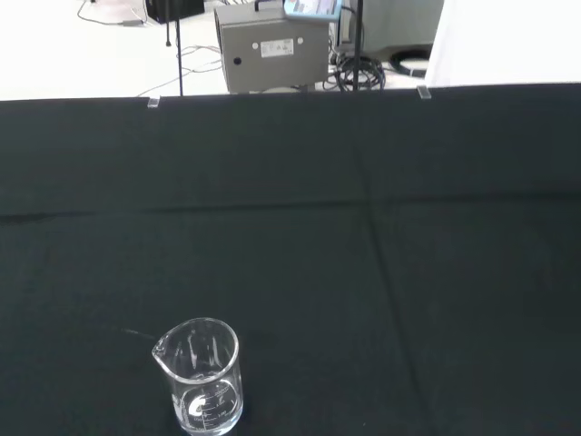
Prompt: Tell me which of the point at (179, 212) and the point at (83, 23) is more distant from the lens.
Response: The point at (83, 23).

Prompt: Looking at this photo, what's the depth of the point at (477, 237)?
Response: About 73.3 cm.

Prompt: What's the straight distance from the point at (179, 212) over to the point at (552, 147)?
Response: About 59.3 cm.

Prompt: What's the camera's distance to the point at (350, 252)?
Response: About 71.0 cm.

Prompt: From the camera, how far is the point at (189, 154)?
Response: About 88.7 cm.

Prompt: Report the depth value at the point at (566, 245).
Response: About 71.9 cm.

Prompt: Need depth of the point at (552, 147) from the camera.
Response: About 89.2 cm.

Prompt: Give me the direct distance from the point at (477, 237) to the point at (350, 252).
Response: About 17.0 cm.

